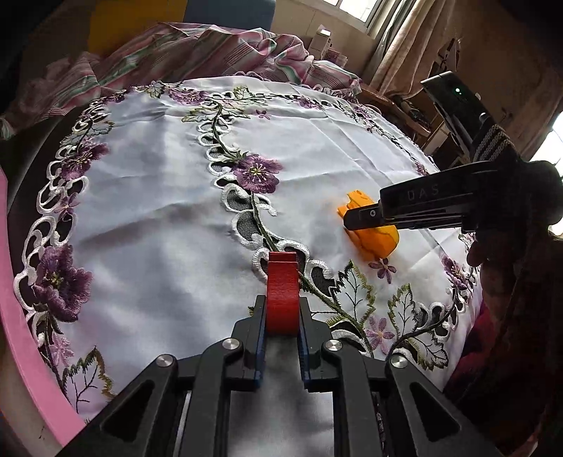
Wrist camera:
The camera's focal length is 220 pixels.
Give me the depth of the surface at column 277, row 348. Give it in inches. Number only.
4.4
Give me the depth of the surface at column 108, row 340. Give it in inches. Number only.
3.2
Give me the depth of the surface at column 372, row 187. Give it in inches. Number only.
10.0
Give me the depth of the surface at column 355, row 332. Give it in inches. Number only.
5.2
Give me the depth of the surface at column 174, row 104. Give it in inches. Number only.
9.2
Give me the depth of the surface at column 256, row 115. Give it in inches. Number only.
10.7
